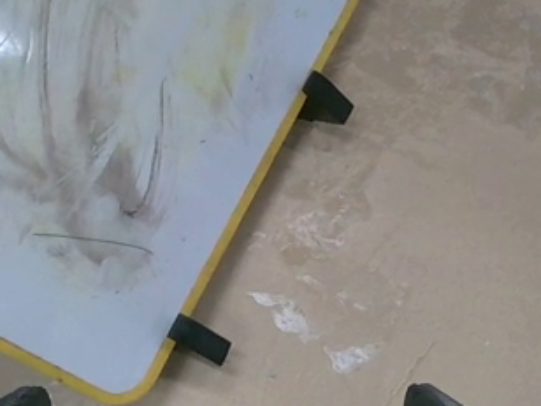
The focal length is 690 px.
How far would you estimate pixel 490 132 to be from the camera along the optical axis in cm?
39.6

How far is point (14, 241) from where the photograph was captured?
0.29m

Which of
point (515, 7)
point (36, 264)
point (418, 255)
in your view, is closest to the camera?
point (36, 264)

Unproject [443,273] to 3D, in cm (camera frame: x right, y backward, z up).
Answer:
(9.2, -36.5, -3.8)

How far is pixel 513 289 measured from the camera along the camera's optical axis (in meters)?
0.36

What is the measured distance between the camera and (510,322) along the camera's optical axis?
13.94 inches

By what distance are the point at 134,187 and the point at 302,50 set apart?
0.12m

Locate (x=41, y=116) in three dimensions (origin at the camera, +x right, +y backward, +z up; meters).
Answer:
(-0.100, -0.304, 0.037)

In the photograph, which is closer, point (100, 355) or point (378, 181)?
point (100, 355)

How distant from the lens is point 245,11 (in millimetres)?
363

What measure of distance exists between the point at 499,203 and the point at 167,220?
182 mm

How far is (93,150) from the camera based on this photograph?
315 millimetres

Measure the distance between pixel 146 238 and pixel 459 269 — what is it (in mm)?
166

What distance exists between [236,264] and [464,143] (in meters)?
0.15

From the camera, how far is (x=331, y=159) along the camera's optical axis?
0.39m

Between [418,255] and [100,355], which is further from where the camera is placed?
[418,255]

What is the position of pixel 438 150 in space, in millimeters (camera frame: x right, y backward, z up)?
(94, -392, 29)

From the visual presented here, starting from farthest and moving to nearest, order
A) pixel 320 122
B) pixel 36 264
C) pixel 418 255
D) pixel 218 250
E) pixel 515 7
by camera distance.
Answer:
pixel 515 7 → pixel 320 122 → pixel 418 255 → pixel 218 250 → pixel 36 264

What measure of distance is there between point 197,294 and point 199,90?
10.0 centimetres

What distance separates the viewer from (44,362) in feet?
0.96

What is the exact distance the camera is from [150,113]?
0.33 m

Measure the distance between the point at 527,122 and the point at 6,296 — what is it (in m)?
0.29

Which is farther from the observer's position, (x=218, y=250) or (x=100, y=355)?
(x=218, y=250)
